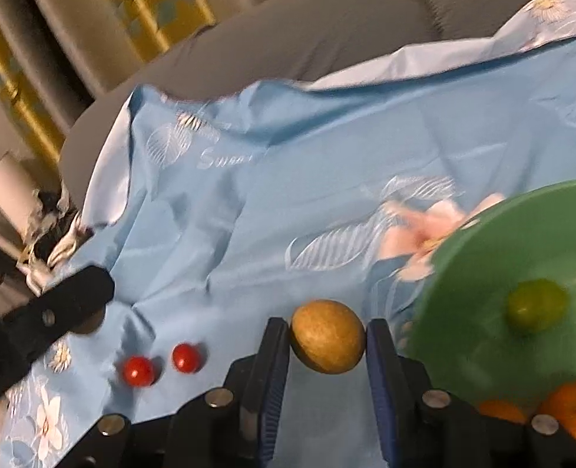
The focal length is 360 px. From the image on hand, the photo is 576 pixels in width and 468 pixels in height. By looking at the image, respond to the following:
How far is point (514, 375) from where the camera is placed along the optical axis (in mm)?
168

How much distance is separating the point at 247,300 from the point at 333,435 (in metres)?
0.146

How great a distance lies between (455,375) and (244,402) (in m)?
0.144

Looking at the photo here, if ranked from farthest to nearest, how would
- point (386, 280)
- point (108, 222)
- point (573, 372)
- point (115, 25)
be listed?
point (115, 25)
point (108, 222)
point (386, 280)
point (573, 372)

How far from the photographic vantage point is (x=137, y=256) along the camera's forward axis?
48.0 centimetres

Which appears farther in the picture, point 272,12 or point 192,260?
point 272,12

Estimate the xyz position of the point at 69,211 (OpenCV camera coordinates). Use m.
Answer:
(-0.488, -0.051, 0.699)

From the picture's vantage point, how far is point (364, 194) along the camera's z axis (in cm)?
35.2

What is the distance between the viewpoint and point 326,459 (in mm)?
195

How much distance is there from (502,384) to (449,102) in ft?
1.171

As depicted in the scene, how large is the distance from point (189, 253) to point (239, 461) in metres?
0.326

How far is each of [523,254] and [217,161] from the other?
47.4 centimetres

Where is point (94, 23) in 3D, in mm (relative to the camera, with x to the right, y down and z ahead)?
(-572, -591, 798)

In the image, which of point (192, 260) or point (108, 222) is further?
point (108, 222)

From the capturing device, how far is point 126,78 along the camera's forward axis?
91.5 cm

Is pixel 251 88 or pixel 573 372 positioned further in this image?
pixel 251 88

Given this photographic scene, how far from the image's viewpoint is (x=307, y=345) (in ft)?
0.371

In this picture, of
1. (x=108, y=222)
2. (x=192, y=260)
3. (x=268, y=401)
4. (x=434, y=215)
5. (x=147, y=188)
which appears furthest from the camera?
(x=108, y=222)

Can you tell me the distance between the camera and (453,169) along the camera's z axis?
12.26 inches

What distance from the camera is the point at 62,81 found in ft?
3.039

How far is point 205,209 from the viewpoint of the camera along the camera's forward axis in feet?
1.408

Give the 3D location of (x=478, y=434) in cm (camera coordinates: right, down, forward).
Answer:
(3.8, 4.2, 5.9)

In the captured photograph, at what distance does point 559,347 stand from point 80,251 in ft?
2.315
